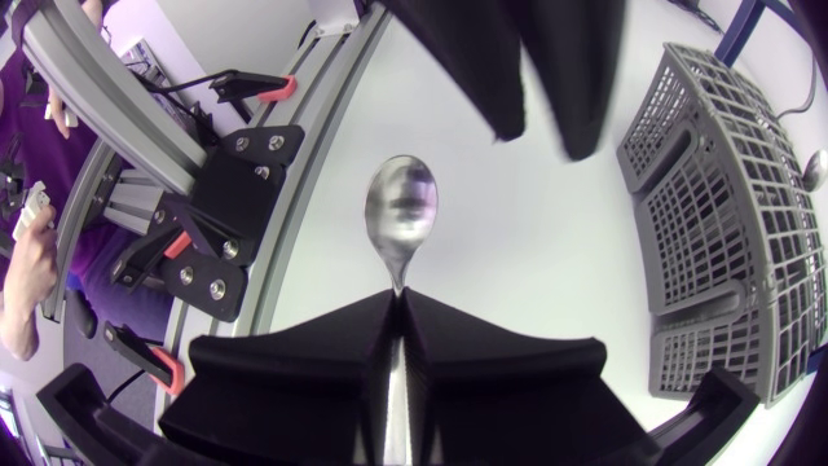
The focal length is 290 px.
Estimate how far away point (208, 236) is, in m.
0.17
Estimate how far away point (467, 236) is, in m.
0.20
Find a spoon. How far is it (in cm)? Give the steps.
Pixel: (401, 202)
Edge pixels: (383, 261), (417, 158)
Size in pixels = √((417 − 383)² + (261 − 158)²) = 108 px
True size ≈ 4.0 cm
Distance = focal length × true size / size in pixels = 290 × 4.0 / 108 = 10.7 cm
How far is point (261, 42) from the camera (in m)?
1.05
